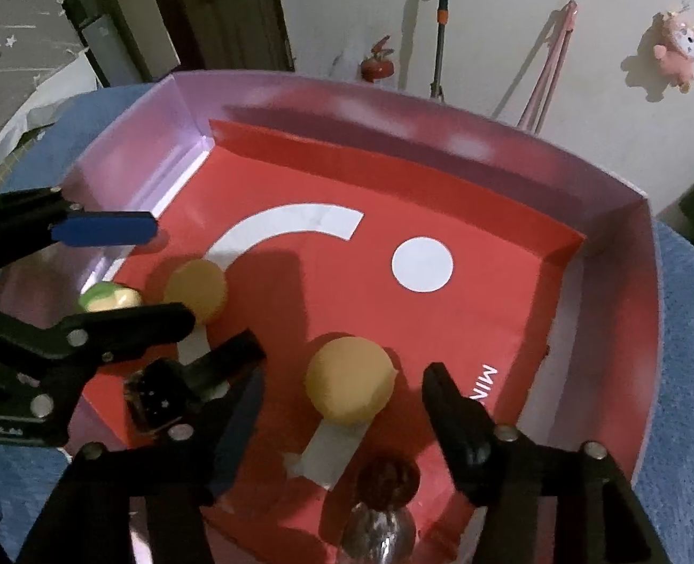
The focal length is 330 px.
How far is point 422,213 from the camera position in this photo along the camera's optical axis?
0.18 meters

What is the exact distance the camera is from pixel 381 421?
13.9 centimetres

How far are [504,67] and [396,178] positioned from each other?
109.6 cm

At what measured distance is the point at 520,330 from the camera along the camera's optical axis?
0.483ft

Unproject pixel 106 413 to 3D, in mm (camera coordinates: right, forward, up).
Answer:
(-143, 144, -78)

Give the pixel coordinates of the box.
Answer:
(645, 321)

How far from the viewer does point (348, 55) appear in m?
1.11

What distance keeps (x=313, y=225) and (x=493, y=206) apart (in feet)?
0.33

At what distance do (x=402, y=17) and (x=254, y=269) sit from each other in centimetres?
118.7

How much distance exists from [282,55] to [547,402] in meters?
1.50

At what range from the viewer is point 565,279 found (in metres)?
0.15

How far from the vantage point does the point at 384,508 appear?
102 millimetres

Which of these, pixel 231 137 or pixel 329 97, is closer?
pixel 329 97

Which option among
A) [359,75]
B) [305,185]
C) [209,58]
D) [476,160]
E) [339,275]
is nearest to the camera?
[476,160]

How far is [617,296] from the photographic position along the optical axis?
0.367 ft

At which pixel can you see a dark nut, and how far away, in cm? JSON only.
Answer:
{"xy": [388, 481], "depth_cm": 10.7}

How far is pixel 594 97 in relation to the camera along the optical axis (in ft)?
2.42

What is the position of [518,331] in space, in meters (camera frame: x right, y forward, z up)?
(0.086, 0.147, -0.025)

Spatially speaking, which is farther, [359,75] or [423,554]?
[359,75]
